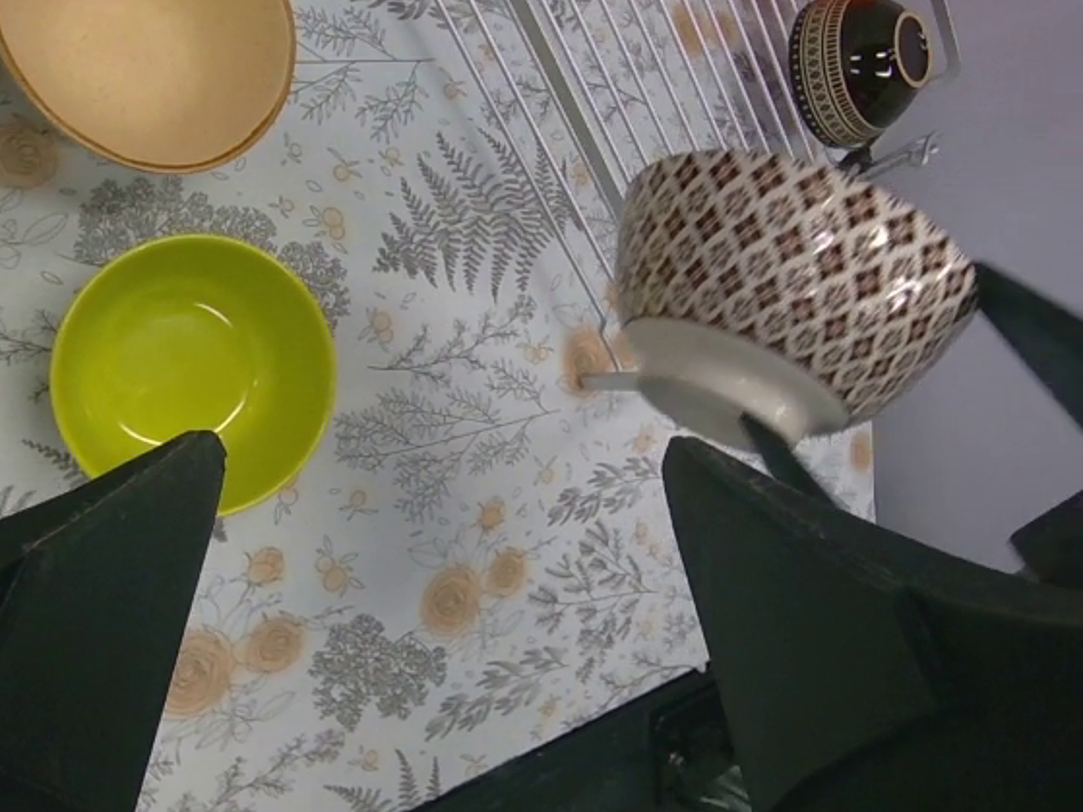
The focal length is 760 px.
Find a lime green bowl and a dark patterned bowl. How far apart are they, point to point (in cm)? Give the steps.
Lime green bowl: pixel (194, 334), depth ~ 33.8 cm
Dark patterned bowl: pixel (793, 295), depth ~ 20.4 cm
Gap in the image plane ~ 20.6 cm
Depth gap = 33.8 - 20.4 = 13.4 cm
Total distance = sqrt(gap in the image plane**2 + depth gap**2) = sqrt(20.6**2 + 13.4**2) = 24.6 cm
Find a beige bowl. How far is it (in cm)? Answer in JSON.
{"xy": [138, 8], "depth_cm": 32.0}
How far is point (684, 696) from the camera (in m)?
0.550
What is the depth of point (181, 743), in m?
0.345
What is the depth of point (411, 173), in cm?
41.5
